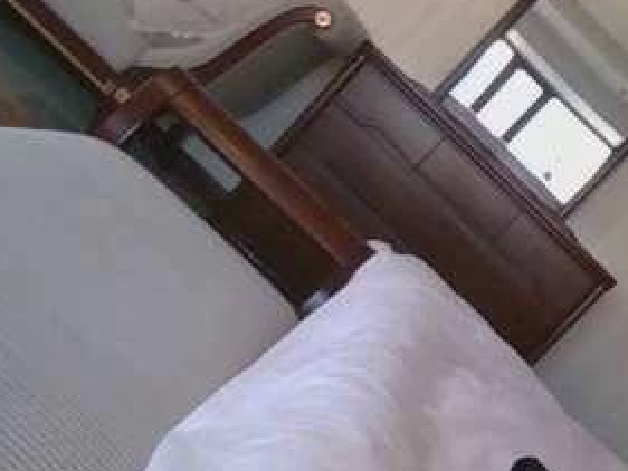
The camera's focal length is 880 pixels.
<question>Identify whichever of the spot at pixel (208, 347) and the spot at pixel (14, 271) lies farther from the camera. Format: JSON</question>
<answer>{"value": "spot at pixel (208, 347)"}</answer>
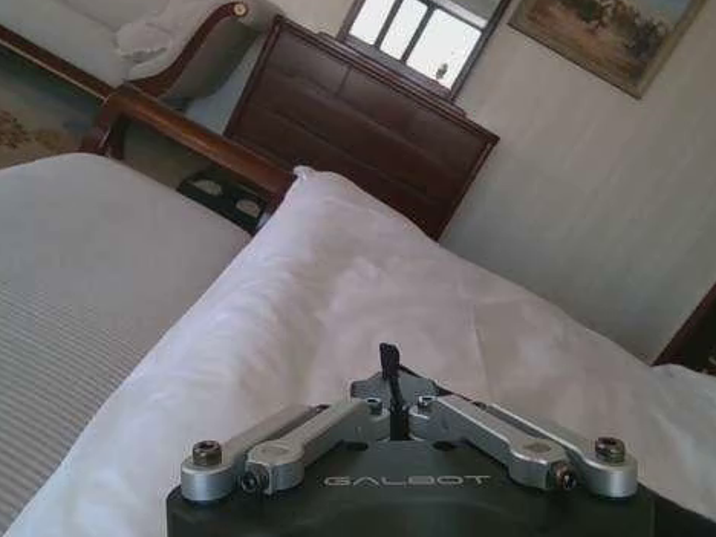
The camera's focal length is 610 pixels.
<question>Identify whichever of the spot at pixel (699, 190) and the spot at pixel (268, 404) lies farther from the camera. Format: JSON</question>
<answer>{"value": "spot at pixel (699, 190)"}</answer>
